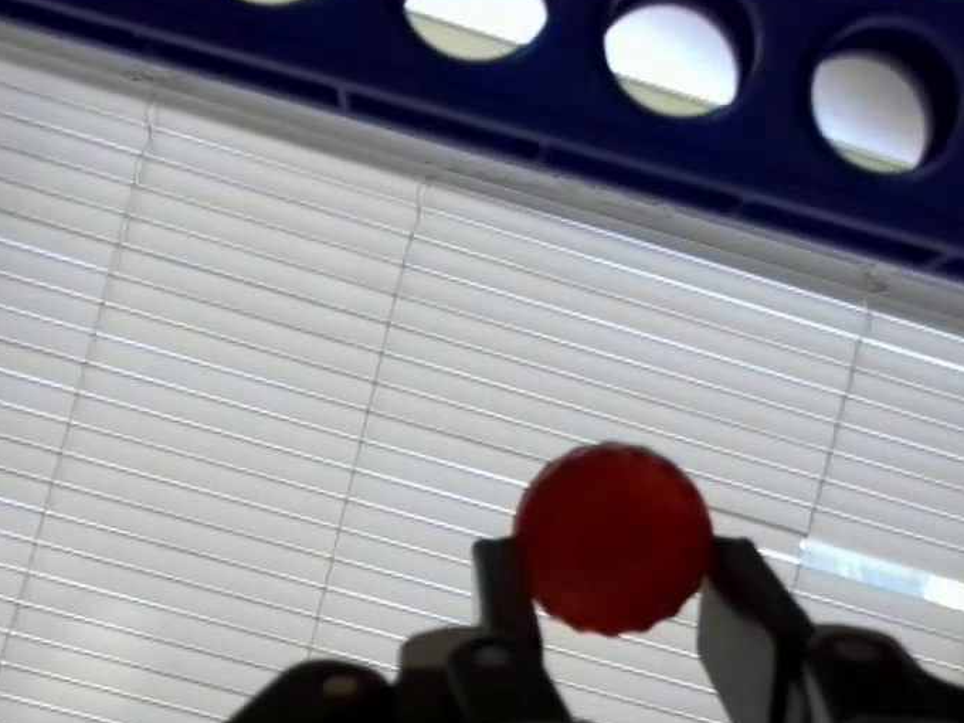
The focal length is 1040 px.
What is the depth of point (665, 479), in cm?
16.1
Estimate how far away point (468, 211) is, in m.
0.726
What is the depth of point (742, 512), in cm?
74.3
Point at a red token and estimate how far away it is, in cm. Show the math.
Location: (611, 519)
Edges: (589, 446), (640, 629)
Size in pixels = sqrt((640 - 589)^2 + (629 - 446)^2) = 190 px
Actual size: about 3.0 cm
Distance from the camera = focal length * actual size / size in pixels = 1040 * 3.0 / 190 = 16.4 cm
